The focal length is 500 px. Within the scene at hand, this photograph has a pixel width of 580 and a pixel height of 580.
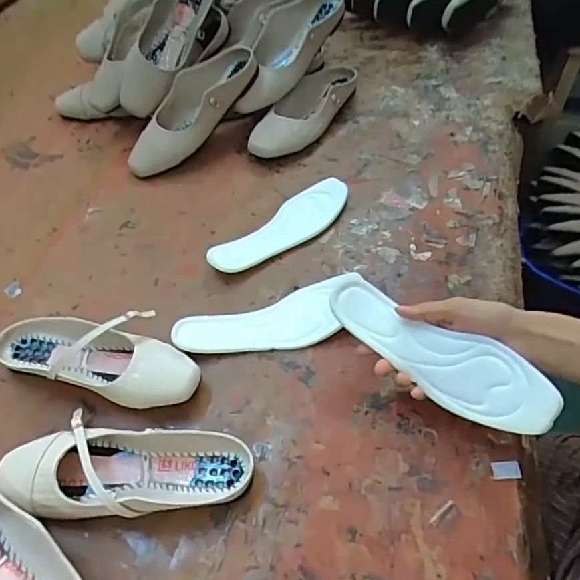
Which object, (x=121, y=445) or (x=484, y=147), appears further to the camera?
(x=484, y=147)

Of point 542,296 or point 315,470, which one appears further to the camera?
point 542,296

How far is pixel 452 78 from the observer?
82.4cm

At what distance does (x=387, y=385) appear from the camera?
517mm

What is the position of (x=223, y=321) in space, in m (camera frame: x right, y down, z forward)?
(-0.077, 0.037, 0.576)

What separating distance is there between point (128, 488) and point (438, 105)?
70.6 centimetres

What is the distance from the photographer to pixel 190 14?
86.5cm

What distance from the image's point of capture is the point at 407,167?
725mm

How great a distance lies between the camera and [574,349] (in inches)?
17.03

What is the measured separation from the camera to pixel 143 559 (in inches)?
16.93

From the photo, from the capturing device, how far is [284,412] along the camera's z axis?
19.93 inches

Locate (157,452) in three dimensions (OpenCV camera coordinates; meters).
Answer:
(-0.128, 0.157, 0.480)

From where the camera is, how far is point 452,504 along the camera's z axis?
0.439 metres

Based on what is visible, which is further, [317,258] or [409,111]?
[409,111]

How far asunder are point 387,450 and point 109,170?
0.595 meters

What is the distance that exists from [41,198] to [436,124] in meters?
0.634

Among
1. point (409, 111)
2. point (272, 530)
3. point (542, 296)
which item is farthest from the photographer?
point (542, 296)

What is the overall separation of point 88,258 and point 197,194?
0.177 metres

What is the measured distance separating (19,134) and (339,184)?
0.640 metres

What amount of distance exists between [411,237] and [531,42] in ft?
1.694

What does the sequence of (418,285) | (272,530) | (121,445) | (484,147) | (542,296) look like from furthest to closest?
(542,296), (484,147), (418,285), (121,445), (272,530)

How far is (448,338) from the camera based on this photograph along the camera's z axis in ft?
1.515

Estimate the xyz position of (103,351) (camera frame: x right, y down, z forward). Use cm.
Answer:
(-21.0, 7.0, 56.2)
